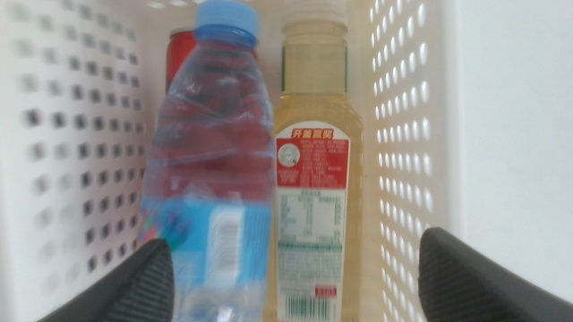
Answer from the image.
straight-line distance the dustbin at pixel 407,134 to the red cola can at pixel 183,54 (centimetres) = 12.9
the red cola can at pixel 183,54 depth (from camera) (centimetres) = 22.1
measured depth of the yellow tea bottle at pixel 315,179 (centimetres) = 22.7
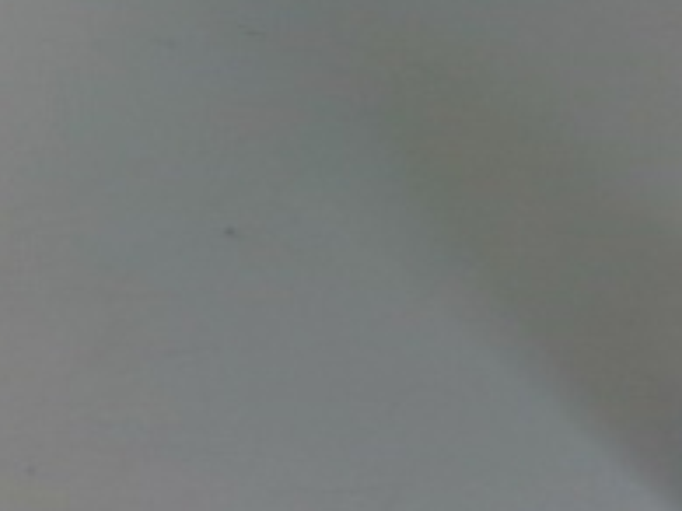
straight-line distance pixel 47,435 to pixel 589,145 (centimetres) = 20.3
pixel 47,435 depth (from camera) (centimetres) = 37.6
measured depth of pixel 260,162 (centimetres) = 48.8
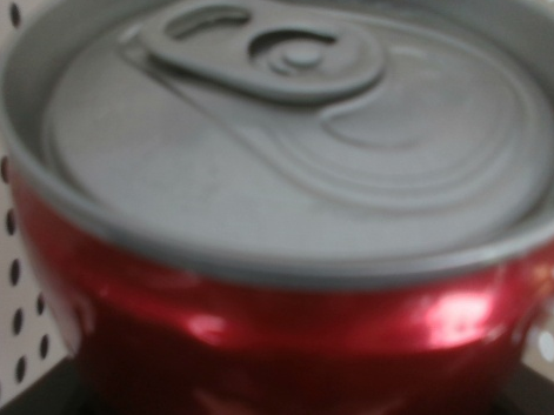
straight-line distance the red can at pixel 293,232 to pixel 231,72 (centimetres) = 7.1
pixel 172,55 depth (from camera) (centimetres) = 21.4
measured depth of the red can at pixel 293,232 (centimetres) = 19.8
